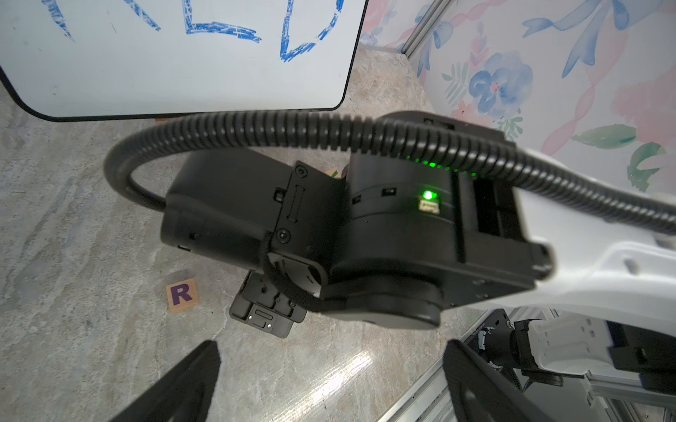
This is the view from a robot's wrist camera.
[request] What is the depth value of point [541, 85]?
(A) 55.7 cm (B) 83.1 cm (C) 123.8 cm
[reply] A
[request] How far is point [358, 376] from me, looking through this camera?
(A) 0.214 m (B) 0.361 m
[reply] B
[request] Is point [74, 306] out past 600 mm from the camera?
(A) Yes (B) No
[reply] B
